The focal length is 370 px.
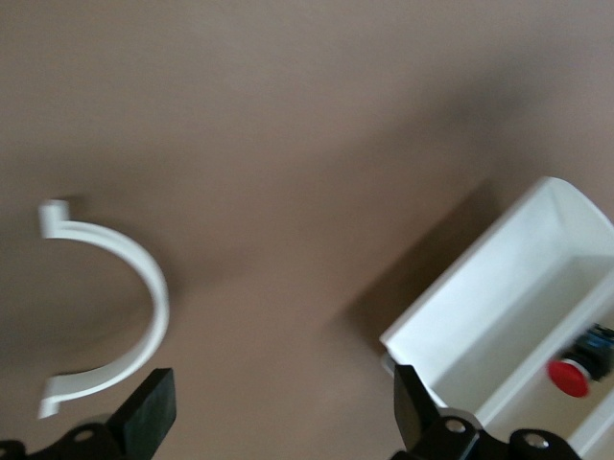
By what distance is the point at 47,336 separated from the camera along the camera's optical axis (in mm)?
329

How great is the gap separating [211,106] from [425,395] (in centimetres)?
28.6

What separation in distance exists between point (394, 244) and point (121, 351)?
1.035 ft

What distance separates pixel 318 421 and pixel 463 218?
329mm

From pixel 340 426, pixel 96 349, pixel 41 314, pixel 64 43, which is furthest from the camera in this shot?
pixel 340 426

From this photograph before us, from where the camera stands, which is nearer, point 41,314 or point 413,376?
point 413,376

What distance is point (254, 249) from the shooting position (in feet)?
1.245

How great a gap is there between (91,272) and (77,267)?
0.039ft

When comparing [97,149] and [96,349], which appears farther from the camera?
[96,349]

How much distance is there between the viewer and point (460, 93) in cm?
41.6

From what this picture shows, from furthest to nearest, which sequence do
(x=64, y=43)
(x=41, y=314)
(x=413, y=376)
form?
1. (x=41, y=314)
2. (x=64, y=43)
3. (x=413, y=376)

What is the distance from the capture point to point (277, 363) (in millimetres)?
438

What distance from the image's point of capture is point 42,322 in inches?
12.72

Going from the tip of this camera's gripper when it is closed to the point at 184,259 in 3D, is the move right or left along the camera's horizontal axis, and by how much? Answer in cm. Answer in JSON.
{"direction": "left", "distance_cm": 10.9}

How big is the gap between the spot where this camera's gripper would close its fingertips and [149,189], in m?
0.229

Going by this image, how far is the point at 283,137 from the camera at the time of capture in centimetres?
35.5

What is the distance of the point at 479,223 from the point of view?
1.616 feet

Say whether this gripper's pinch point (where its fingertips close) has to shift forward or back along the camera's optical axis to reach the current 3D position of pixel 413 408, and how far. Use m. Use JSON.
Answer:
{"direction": "back", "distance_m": 0.044}

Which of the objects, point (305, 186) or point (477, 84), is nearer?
point (305, 186)

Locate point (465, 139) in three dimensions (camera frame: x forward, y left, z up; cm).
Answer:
(43.9, -18.5, 11.3)

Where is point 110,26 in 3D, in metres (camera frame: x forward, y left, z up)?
(0.277, 0.150, 0.156)

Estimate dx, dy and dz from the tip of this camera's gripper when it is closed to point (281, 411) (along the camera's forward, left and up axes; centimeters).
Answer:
(30.0, 2.5, -16.0)

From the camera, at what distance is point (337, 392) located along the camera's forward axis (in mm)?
491

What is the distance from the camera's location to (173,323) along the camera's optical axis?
1.217 ft

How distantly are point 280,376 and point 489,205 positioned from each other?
346 mm

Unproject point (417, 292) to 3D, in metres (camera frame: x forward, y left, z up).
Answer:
(0.489, -0.142, -0.077)

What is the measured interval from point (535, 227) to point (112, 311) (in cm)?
45.0
